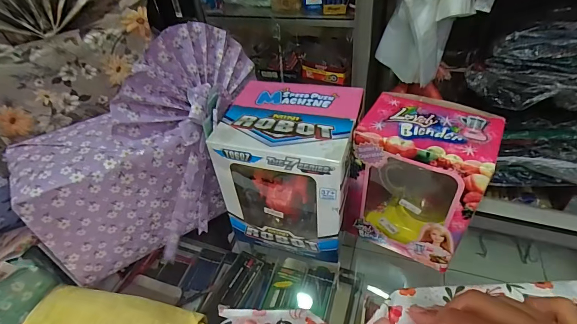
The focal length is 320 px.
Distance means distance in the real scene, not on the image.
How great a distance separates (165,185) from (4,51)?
0.670ft

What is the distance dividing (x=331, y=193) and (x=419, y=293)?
3.85 inches

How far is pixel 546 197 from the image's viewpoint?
1186 mm

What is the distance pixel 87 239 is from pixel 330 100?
27.0 cm

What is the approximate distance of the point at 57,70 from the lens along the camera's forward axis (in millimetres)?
323

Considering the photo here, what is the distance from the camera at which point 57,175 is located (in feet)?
0.90

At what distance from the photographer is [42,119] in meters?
0.33

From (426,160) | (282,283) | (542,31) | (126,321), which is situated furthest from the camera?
(542,31)

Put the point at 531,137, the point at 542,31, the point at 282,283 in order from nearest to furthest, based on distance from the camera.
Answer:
the point at 282,283 → the point at 542,31 → the point at 531,137

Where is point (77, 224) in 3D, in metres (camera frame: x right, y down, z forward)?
(-0.192, 0.057, 0.295)

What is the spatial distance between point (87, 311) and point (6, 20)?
28.9cm

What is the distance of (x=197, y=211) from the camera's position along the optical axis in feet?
1.22

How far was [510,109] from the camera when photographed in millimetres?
912

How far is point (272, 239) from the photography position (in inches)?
13.63

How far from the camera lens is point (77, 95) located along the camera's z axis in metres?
0.34

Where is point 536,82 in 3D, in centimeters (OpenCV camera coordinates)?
(64.6, -20.9, 84.7)

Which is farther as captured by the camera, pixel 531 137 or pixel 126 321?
pixel 531 137

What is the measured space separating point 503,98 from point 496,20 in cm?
27.7

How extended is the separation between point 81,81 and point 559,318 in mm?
434

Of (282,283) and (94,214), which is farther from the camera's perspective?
(282,283)

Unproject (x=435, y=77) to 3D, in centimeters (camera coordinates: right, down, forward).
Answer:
(41.3, -23.7, 91.2)

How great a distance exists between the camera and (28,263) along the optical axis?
29.7 centimetres
